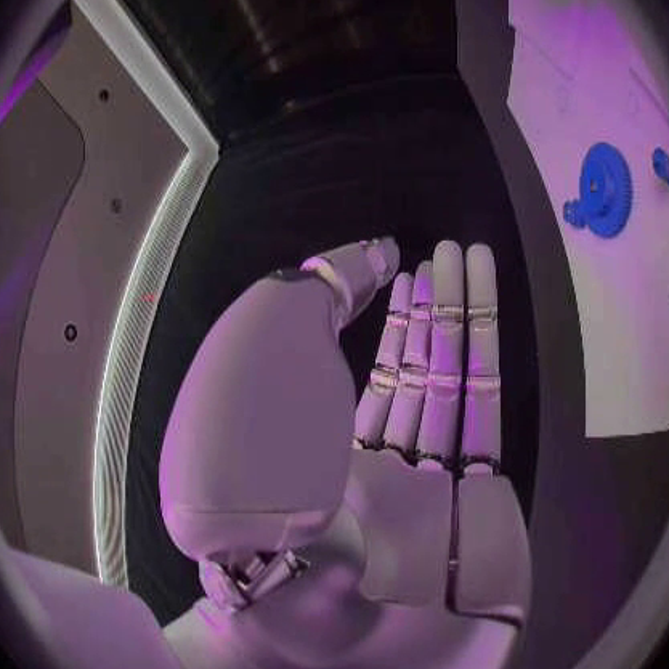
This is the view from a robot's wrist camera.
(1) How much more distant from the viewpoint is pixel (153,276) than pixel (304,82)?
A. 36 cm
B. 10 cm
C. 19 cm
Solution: C.
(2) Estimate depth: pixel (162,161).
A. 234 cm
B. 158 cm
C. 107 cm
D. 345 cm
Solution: C.
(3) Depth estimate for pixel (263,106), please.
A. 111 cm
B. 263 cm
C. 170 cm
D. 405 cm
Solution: A.
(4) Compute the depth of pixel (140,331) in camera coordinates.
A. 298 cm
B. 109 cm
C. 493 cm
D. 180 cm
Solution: B.
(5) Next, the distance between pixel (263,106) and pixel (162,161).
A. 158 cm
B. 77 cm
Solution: B.
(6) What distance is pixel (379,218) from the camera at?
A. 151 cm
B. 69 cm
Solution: B.
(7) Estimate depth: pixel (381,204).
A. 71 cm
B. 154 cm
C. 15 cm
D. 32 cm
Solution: A.
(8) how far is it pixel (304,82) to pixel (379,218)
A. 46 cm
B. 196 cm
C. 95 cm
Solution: C.
